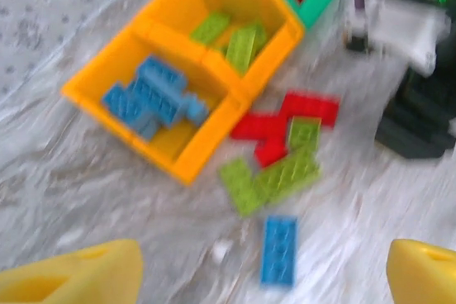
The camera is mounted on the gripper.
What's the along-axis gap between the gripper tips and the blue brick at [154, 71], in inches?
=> 12.5 in
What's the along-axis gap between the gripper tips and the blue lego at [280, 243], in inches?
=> 6.5 in
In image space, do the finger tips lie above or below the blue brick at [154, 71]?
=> below
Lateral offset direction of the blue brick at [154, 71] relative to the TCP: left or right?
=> left
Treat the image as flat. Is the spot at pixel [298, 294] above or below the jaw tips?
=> below
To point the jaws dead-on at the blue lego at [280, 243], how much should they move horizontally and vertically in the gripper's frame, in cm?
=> right: 1.7 cm, then down: 15.2 cm
